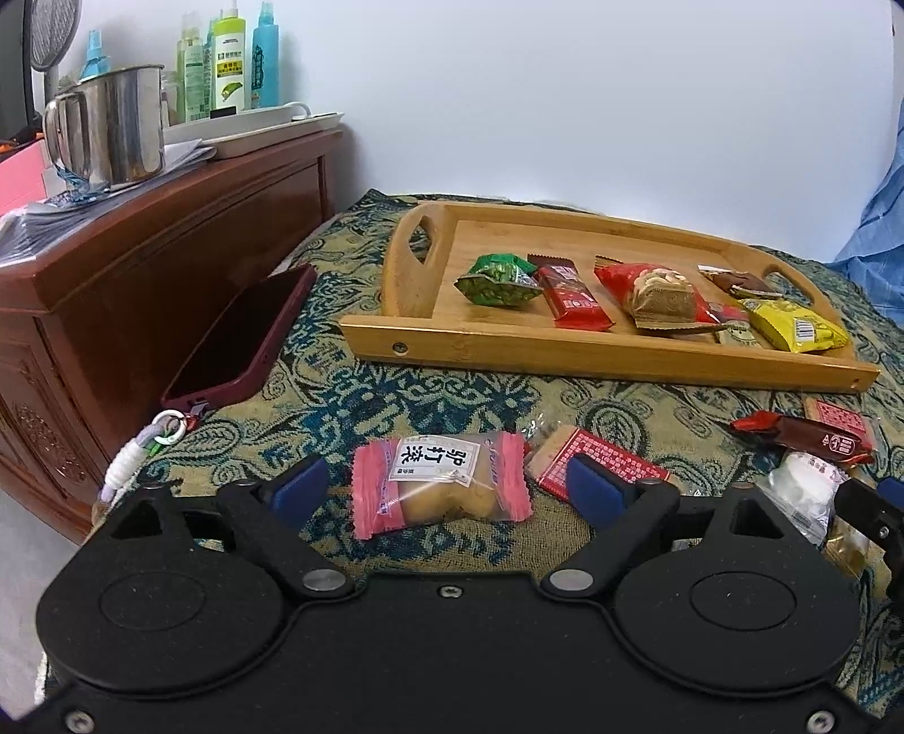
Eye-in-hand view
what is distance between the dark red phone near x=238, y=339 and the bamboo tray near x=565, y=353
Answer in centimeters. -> approx 20.8 cm
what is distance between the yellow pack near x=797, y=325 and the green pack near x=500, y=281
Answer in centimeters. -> approx 22.1 cm
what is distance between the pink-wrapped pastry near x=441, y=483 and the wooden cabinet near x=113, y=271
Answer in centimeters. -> approx 21.5 cm
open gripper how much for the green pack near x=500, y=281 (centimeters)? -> About 4.7 cm across.
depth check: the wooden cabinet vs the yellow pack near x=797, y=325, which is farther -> The more distant is the yellow pack.
